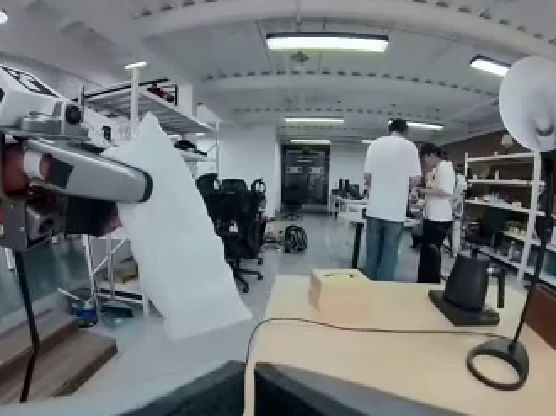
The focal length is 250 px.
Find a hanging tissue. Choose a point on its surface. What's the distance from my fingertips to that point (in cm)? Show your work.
Where the fingertips would meet: pixel (235, 355), depth ≈ 10.7 cm
Hanging tissue: pixel (167, 238), depth ≈ 18.6 cm
Forward = object depth - fingertip depth = 18.6 - 10.7 = 7.9 cm
Right of the fingertips ≈ -5.6 cm
Down from the fingertips ≈ -5.1 cm
Distance = sqrt(forward^2 + right^2 + down^2) = sqrt(7.9^2 + (-5.6)^2 + (-5.1)^2) = 10.9 cm
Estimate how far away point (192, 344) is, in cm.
169.5
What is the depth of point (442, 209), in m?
2.24
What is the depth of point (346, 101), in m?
4.36
